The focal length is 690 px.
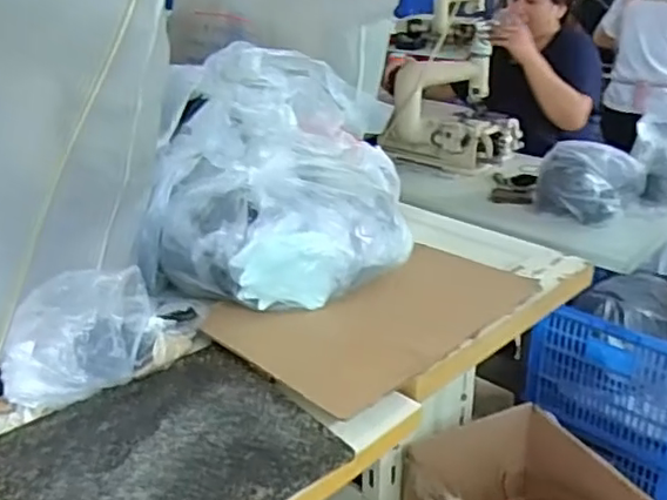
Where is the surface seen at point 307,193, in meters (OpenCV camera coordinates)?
(-0.044, -0.094, 1.132)

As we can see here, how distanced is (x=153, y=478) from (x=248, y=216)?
17.13 inches

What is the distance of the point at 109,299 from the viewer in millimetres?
967

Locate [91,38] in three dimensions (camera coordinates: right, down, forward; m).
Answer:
(-0.359, -0.314, 1.009)

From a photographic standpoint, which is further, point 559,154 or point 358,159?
point 559,154

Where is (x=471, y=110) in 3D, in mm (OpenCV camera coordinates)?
(369, -373, 1857)

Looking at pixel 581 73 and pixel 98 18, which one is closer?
pixel 98 18

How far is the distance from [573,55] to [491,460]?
126.9 centimetres

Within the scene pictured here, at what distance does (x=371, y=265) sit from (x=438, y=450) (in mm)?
405

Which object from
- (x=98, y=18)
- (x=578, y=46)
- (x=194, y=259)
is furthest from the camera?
(x=578, y=46)

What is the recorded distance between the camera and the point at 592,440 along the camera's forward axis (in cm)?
155.7

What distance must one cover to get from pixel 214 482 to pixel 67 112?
58.8 centimetres

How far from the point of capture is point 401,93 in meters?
1.805

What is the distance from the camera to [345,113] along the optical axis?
1306mm

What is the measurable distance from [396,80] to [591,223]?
24.62 inches

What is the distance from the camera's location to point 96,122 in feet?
2.895

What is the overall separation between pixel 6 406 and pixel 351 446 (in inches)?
19.24

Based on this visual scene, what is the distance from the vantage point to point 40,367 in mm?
921

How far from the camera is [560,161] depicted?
5.112 ft

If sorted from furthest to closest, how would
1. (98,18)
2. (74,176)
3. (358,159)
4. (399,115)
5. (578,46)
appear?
(578,46) > (399,115) > (358,159) > (98,18) > (74,176)

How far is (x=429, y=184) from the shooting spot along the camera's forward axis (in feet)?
6.190

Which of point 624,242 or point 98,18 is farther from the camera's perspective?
point 624,242

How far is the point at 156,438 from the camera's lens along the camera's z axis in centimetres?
88.9
